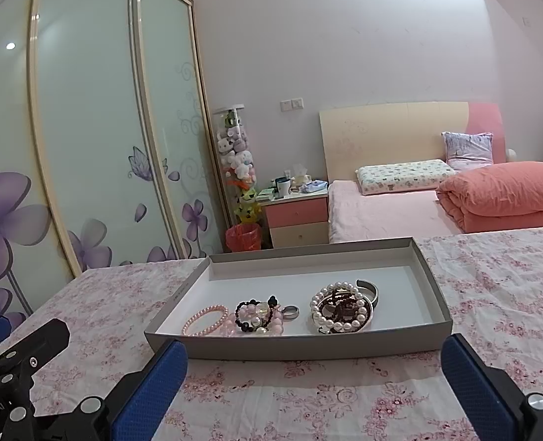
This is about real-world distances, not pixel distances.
distance from point [294, 147] to point [384, 52] is roughly 104 centimetres
Seen from the camera, point [294, 147] lies at a depth of 235 centimetres.
The camera is separated from point [384, 52] by 199 centimetres.
In this image, the depth of point [301, 329] is roughly 32 centimetres.
